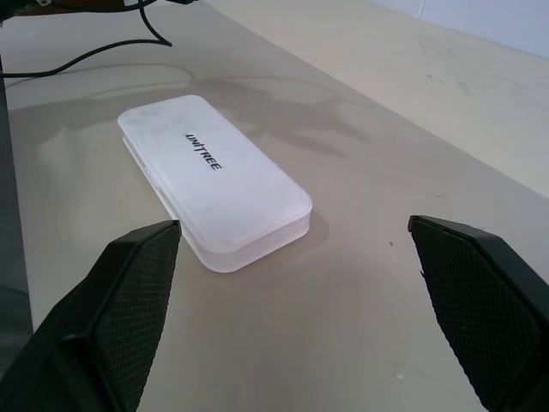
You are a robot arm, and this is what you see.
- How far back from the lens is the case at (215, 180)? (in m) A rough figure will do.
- The case at (215, 180) sits about 0.25 meters away.
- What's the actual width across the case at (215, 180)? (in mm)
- Around 91 millimeters, I'd say.
